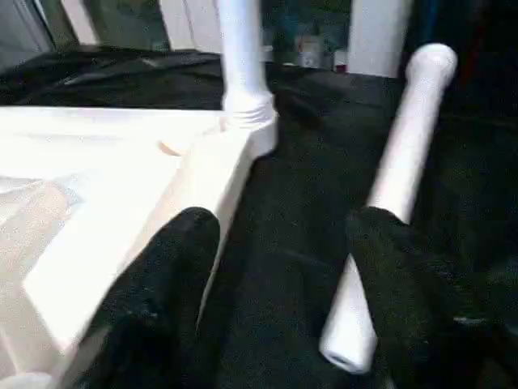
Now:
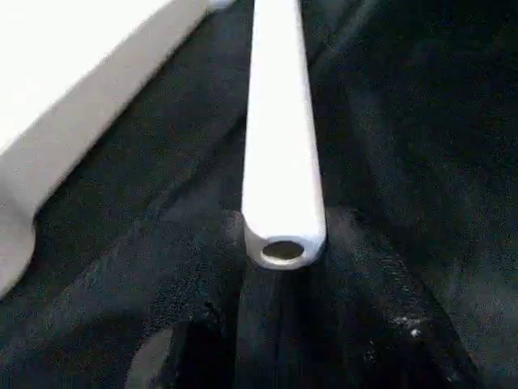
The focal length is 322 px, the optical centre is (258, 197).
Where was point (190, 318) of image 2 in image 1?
on the gripper
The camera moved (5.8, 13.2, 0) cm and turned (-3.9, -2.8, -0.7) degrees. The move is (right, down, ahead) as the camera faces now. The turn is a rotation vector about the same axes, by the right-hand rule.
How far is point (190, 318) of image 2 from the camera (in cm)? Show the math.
Same point in image 1: it moves with the camera, so can't triangulate
Depth by eye ≈ 6.8 cm
